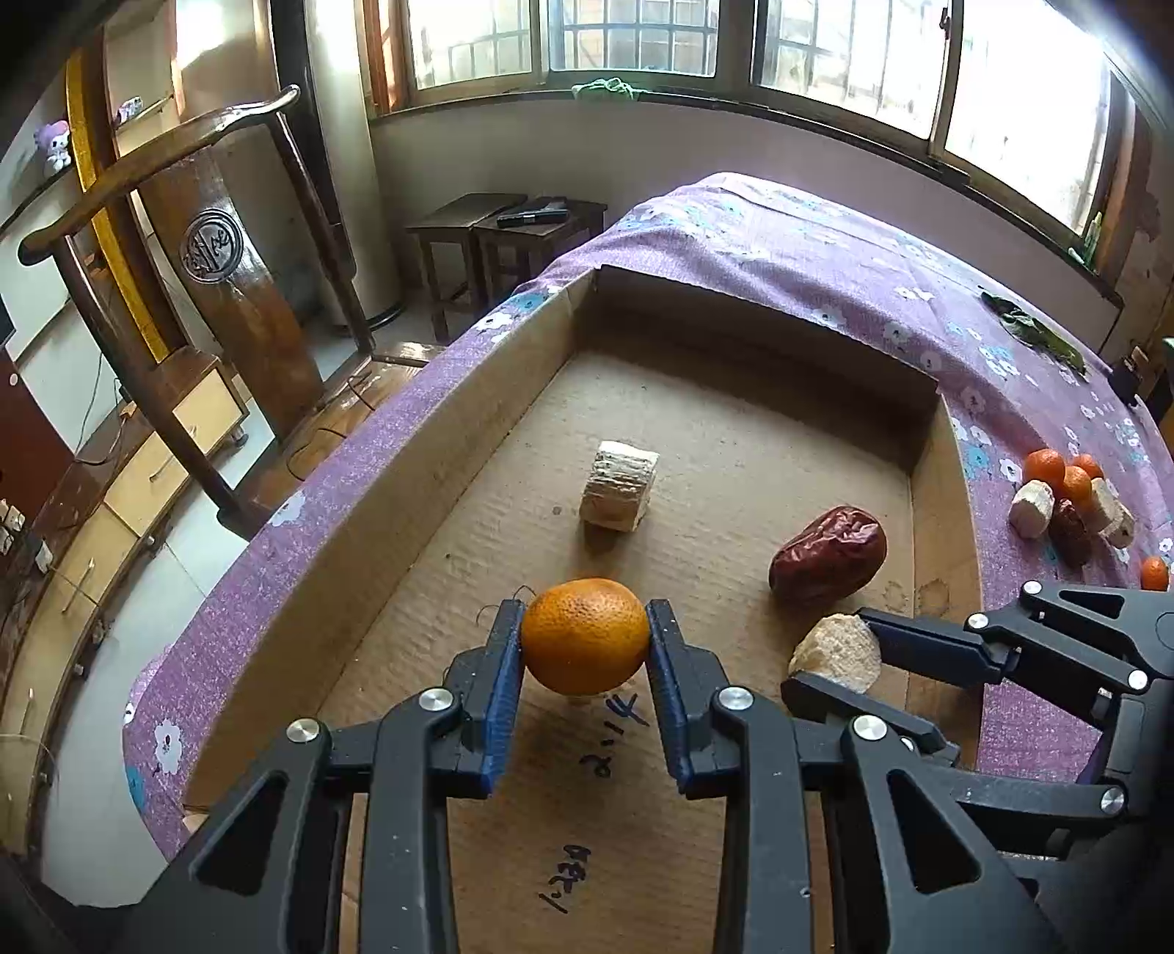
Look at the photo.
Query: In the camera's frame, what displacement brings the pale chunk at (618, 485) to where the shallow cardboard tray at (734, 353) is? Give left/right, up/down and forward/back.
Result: Right: 7.2 cm / up: 7.6 cm / forward: 8.7 cm
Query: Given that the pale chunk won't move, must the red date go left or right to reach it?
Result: Left
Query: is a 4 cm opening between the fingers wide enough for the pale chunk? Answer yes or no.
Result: Yes
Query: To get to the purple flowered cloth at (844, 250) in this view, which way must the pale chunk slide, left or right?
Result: Right
